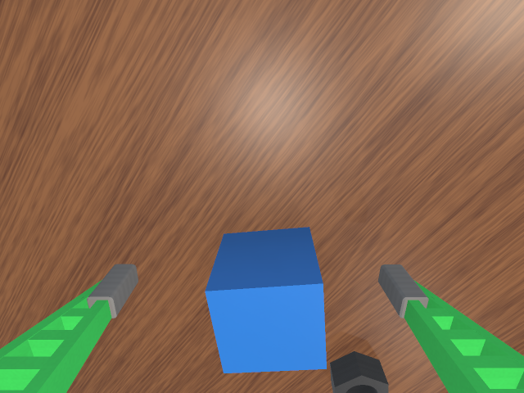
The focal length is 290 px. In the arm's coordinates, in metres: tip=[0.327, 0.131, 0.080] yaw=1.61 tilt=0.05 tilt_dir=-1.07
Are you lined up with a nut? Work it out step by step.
Nut: pixel (357, 374)
Spot straight below the gripper: (260, 246)
Offset right in the picture ≈ 0.047 m
Offset up in the picture ≈ -0.063 m
Picture right, in the arm's axes = (cos(yaw), sin(yaw)) = (cos(1.61), sin(1.61)) = (-0.039, 0.999)
Picture up, in the arm's axes = (-sin(yaw), cos(yaw)) = (-0.999, -0.039)
Move = offset right × picture right + offset up × picture up = 0.047 × (-0.039, 0.999) + (-0.063) × (-0.999, -0.039) = (0.061, 0.049) m
Target = tip + move = (0.327, 0.131) + (0.061, 0.049) = (0.388, 0.180) m
Distance to move = √(0.061² + 0.049²) = 0.078 m
Lined up (within 0.02 m)? 0.078 ≥ 0.02, so no
